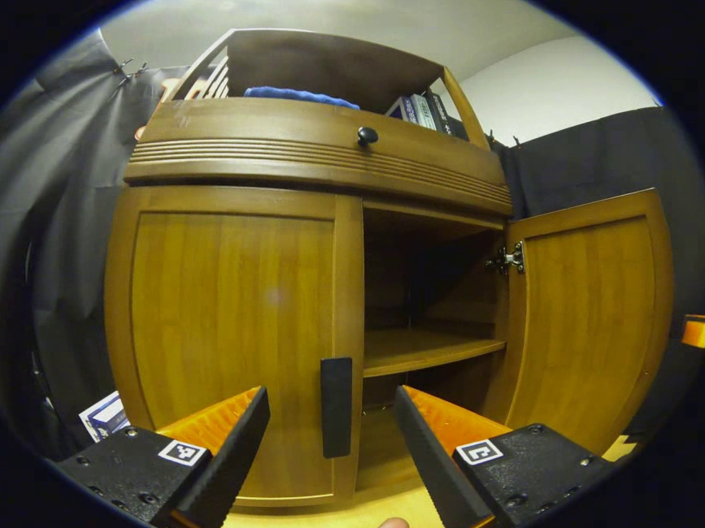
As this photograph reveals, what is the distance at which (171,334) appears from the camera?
18.7cm

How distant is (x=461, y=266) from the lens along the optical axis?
47.4 cm

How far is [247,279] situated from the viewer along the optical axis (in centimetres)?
22.3

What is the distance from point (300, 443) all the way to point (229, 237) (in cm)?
25.5

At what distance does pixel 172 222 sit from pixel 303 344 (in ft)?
0.603

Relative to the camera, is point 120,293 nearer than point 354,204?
Yes

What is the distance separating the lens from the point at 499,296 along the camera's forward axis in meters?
0.381

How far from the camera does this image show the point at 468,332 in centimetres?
43.6

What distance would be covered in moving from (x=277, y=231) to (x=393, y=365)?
215mm

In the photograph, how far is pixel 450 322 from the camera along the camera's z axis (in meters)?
0.489

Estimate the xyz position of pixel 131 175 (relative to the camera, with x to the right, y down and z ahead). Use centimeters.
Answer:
(-22.5, -10.8, 18.1)

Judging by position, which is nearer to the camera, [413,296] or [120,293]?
[120,293]

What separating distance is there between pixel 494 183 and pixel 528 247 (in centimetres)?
12.8

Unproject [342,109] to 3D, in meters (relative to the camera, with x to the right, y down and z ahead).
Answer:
(-0.008, -0.236, 0.291)

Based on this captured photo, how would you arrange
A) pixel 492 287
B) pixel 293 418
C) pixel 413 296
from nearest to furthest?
pixel 293 418
pixel 492 287
pixel 413 296

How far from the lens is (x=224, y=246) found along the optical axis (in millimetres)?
218

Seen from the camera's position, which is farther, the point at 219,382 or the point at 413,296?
the point at 413,296

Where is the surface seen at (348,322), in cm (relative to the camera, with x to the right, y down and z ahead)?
(-0.4, 6.5, 24.9)

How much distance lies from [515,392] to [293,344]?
1.189 ft

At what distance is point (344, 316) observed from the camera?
0.816 feet

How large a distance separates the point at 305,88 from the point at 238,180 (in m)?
0.587

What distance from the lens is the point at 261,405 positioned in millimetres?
127

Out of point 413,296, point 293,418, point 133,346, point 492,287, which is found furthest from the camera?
point 413,296
